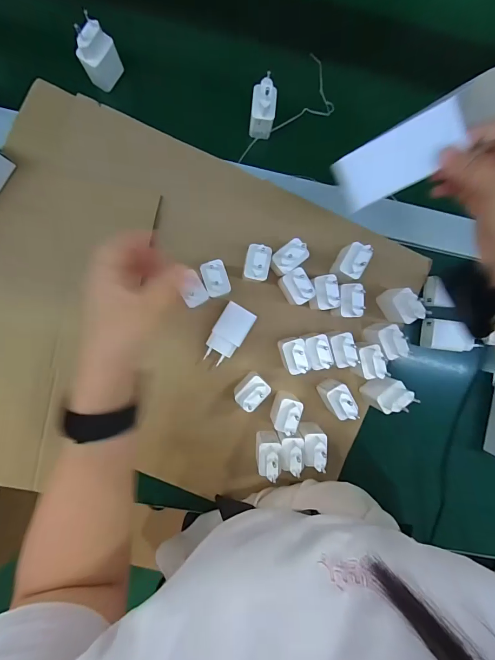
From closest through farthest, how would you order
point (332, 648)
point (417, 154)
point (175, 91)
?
1. point (332, 648)
2. point (417, 154)
3. point (175, 91)

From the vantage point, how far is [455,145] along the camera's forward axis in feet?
0.789

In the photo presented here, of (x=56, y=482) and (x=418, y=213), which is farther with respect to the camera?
(x=418, y=213)

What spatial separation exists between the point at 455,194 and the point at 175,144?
0.323 metres

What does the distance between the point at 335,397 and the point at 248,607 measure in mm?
248

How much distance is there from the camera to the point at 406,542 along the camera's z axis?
0.223 metres

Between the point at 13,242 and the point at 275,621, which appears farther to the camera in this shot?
the point at 13,242

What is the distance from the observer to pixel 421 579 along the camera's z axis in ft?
0.597

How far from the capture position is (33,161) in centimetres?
39.6

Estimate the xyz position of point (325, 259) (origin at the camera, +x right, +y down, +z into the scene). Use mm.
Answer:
(114, -102, 484)

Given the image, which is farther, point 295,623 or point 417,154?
point 417,154

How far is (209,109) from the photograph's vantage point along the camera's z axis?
2.473 ft

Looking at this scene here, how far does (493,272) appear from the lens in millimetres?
263

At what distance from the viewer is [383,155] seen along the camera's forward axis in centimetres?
26.2

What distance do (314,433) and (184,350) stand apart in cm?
19.1

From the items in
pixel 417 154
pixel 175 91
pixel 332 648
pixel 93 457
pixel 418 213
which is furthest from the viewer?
pixel 175 91

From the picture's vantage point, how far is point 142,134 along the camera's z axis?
0.402 m

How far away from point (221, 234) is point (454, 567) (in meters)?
0.424

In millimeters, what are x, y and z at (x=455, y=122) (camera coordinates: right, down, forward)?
(150, -150, 238)

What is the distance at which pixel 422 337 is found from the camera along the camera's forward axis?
449mm

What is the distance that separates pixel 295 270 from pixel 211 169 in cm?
18.7

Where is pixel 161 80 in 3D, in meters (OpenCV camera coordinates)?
(-0.179, -0.518, 0.694)

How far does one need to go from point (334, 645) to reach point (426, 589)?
56mm
